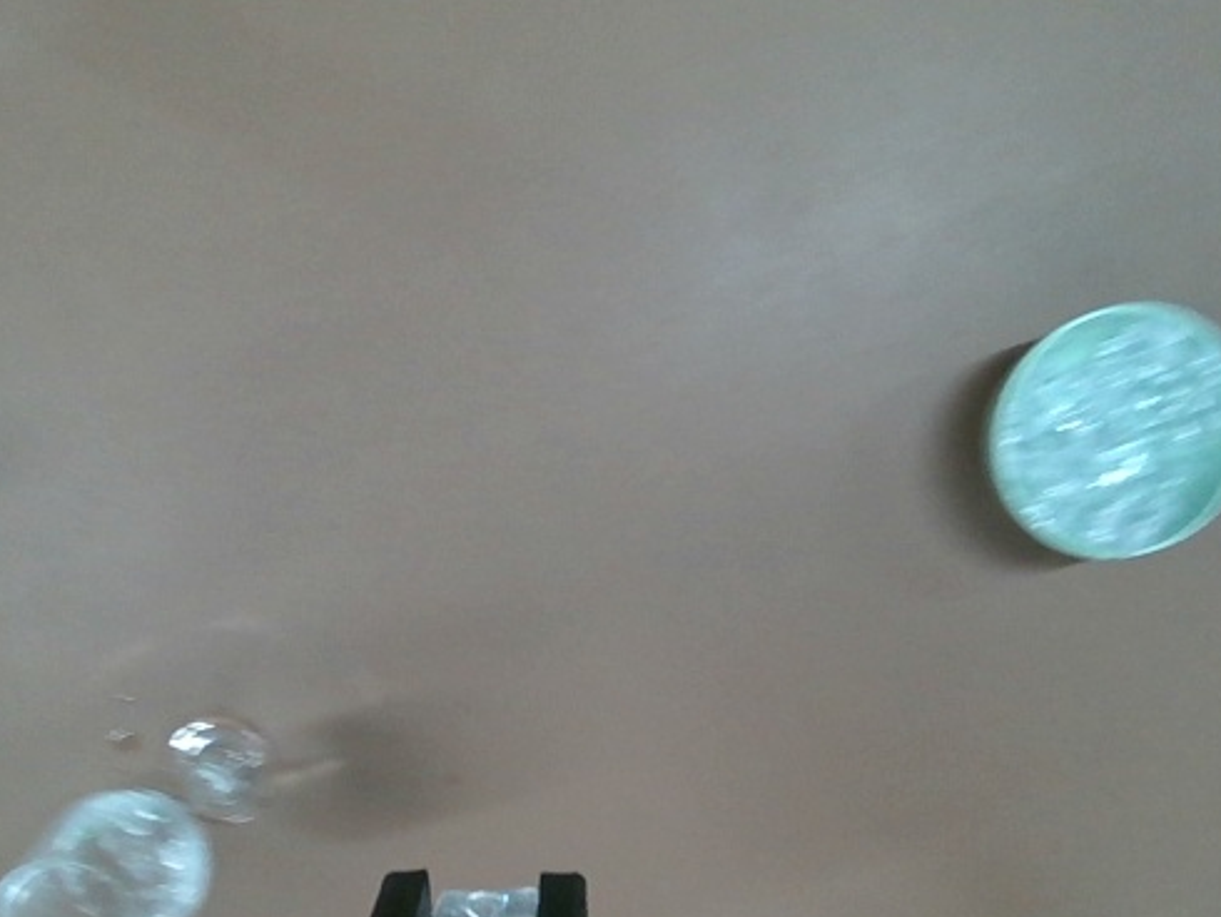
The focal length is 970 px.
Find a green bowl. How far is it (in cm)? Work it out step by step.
Position in the image: (1125, 422)
Edge pixels: (1070, 322), (1181, 543)
Size in pixels = √((1181 - 1070)² + (543 - 322)²) = 247 px
True size ≈ 13.4 cm
Distance = focal length × true size / size in pixels = 970 × 13.4 / 247 = 52.6 cm
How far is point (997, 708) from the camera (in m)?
0.59
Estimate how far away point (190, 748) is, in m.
0.60
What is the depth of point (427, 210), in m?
0.55
